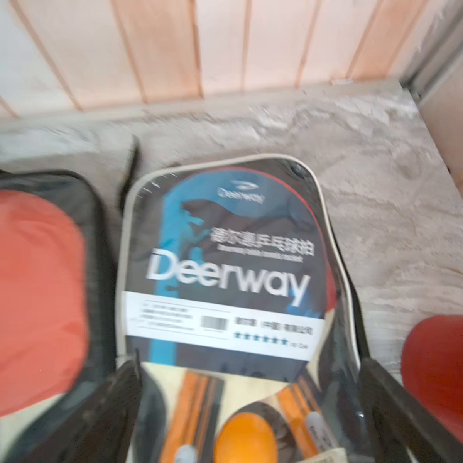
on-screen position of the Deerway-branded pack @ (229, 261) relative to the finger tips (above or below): above
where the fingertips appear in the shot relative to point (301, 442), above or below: above
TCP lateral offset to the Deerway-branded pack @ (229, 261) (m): 0.02 to the left
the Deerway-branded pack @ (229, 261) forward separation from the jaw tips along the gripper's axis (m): 0.10
